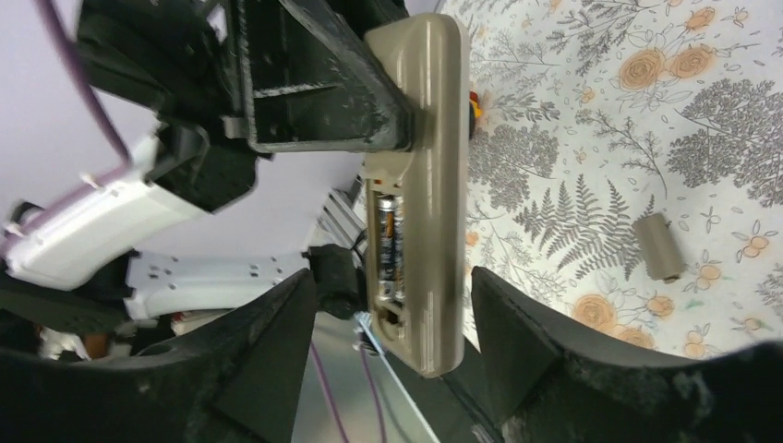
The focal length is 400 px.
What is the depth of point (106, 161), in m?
0.622
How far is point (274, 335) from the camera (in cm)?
9.6
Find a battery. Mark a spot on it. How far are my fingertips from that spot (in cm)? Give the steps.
Where the fingertips would meet: pixel (393, 275), depth ≈ 14.9 cm
Battery: pixel (387, 267), depth ≈ 15.3 cm
Forward = object depth − fingertip depth = 15.3 − 14.9 = 0.4 cm
Right of the fingertips ≈ -0.2 cm
Down from the fingertips ≈ -0.3 cm
Straight-line distance = √(forward² + right² + down²) = √(0.4² + (-0.2)² + (-0.3)²) = 0.5 cm
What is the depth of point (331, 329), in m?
0.719
